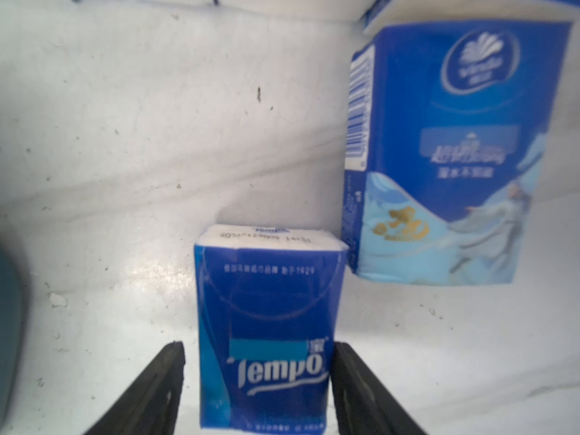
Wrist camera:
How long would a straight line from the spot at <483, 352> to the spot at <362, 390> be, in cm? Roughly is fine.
About 9 cm
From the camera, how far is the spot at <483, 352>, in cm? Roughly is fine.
About 13 cm
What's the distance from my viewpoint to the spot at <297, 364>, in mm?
About 87 mm
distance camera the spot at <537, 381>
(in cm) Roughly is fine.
About 14 cm
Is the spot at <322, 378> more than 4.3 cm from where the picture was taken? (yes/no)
Yes
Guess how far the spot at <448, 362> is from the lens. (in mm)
About 132 mm
